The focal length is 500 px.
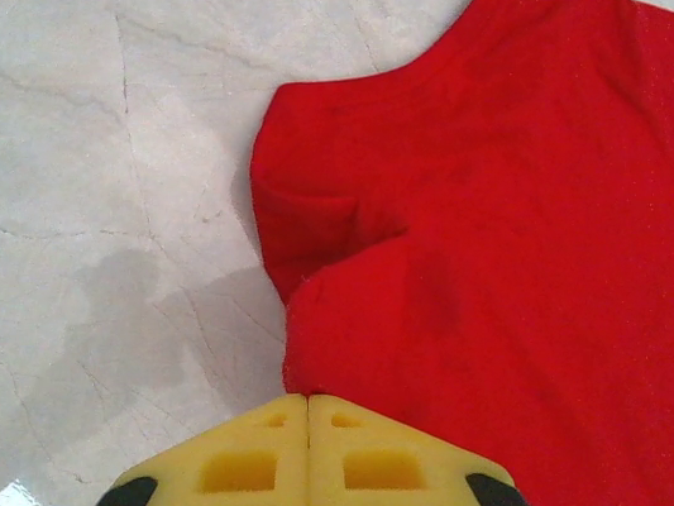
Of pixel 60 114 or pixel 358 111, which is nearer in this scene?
pixel 60 114

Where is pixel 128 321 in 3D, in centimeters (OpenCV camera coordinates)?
(-9.7, 3.2, 22.5)

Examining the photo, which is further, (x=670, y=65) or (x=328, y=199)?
(x=670, y=65)

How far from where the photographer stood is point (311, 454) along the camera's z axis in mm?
69

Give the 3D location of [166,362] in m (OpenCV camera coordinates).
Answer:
(-0.081, 0.052, 0.231)

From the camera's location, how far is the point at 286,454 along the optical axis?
7.0 centimetres

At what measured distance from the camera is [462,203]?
299 mm

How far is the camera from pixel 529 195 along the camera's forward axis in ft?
1.058

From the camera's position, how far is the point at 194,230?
239 mm

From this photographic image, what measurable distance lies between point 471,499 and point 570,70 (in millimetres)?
351

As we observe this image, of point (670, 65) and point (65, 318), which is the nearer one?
point (65, 318)

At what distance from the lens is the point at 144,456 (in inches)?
8.86

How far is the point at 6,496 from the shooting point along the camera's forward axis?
20.2cm

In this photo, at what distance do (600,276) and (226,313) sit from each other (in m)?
0.252

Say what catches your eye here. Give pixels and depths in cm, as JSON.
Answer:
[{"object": "red t-shirt", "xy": [514, 247], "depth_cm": 31.5}]

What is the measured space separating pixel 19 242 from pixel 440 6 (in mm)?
271

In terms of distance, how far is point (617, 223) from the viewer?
1.165 feet

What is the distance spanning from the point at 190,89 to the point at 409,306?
163mm
